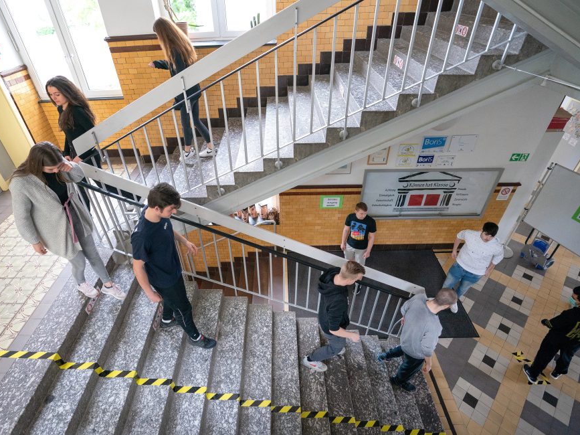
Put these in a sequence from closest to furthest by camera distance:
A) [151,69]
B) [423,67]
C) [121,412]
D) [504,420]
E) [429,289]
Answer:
[121,412]
[423,67]
[504,420]
[151,69]
[429,289]

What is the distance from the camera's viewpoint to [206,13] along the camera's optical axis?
161 inches

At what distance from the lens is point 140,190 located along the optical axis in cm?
276

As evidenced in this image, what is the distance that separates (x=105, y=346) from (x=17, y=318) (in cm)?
106

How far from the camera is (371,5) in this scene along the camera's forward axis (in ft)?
12.2

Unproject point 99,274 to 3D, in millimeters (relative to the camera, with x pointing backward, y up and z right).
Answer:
(-2691, -487, -1641)

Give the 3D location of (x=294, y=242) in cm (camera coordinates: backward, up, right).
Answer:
(-284, -23, 4)

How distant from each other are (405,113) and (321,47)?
1943mm

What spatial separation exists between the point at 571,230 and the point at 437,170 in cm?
183

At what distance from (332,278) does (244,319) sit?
1.10 metres

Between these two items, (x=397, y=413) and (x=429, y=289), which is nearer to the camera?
(x=397, y=413)

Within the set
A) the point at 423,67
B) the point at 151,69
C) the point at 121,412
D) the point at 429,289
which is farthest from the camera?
the point at 429,289

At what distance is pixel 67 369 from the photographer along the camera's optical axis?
2.29 meters

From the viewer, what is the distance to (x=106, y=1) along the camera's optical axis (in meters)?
3.59

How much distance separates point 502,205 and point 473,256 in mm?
1815

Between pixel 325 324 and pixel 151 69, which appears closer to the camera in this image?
pixel 325 324

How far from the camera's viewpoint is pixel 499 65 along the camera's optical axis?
8.00 feet

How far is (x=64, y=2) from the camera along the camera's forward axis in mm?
4451

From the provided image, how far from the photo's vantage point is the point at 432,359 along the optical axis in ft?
12.6

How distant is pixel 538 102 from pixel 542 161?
3.40 feet

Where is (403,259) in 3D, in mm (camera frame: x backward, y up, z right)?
(-5340, -732, 1949)

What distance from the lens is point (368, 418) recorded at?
2877 millimetres

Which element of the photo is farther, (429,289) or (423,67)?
(429,289)
